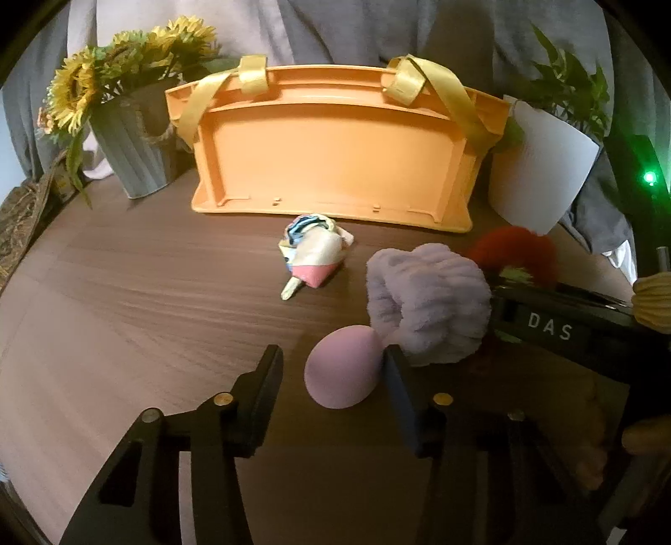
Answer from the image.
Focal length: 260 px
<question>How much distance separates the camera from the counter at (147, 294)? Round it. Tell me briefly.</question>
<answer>I'd estimate 18 centimeters.</answer>
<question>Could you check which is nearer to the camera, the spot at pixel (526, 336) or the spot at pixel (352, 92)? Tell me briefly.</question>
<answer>The spot at pixel (526, 336), I think.</answer>
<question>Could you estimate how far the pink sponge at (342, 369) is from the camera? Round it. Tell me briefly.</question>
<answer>Depth: 11 centimeters.</answer>
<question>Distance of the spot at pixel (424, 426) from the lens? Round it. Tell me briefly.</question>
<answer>It's 7 centimeters away.</answer>
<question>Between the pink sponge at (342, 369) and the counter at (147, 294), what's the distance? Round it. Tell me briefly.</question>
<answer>18 centimeters</answer>
